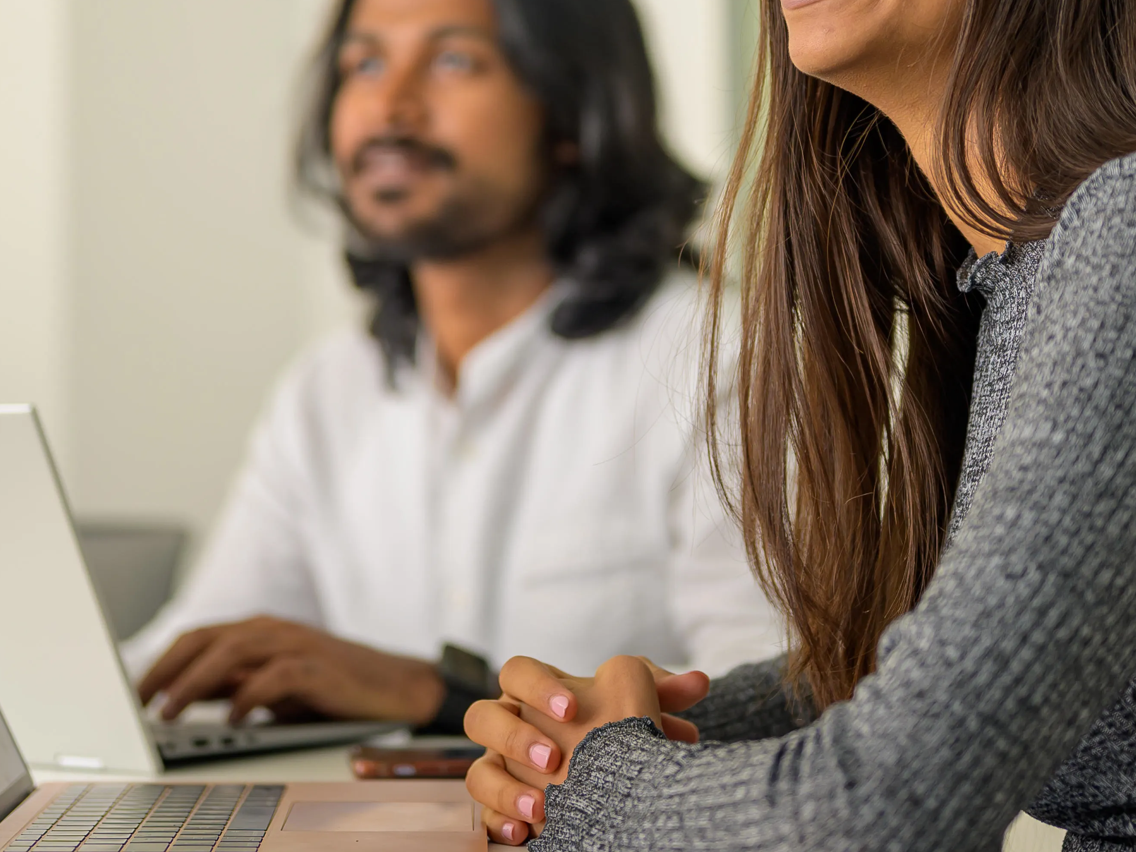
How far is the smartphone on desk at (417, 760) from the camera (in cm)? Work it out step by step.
Endpoints: (350, 754), (484, 754)
Physical size: about 8.2 cm
Size in pixels = 484 - 350 = 134 px
Focal length: about 2150 px
Distance from the camera = focal length * physical size / size in pixels = 2150 * 8.2 / 134 = 131.6 cm
